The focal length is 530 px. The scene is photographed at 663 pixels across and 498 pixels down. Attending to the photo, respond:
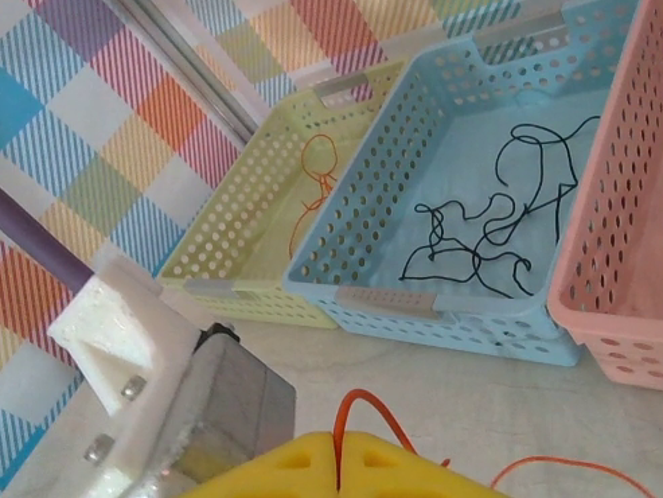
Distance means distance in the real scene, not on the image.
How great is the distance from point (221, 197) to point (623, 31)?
0.419 meters

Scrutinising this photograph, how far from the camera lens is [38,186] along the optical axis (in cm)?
70.5

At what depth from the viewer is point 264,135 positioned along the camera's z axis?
25.87 inches

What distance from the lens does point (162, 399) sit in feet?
0.329

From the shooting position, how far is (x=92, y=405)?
0.633 metres

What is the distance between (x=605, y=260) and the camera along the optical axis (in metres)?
0.305

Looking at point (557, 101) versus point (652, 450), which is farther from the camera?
point (557, 101)

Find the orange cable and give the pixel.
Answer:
(361, 393)

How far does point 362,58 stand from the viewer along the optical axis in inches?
26.13

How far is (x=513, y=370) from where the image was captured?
341 millimetres

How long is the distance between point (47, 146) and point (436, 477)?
77.2 cm

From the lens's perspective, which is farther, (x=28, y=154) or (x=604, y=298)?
(x=28, y=154)

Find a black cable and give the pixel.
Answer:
[499,221]

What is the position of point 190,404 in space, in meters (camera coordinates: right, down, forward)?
(-0.026, 0.029, 0.096)

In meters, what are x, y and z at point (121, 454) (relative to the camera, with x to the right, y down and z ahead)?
(-0.037, 0.037, 0.093)

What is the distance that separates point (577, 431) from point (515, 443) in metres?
0.036

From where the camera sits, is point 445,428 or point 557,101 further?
point 557,101

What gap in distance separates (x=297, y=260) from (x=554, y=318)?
21.2 centimetres

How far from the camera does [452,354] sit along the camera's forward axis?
37.7cm
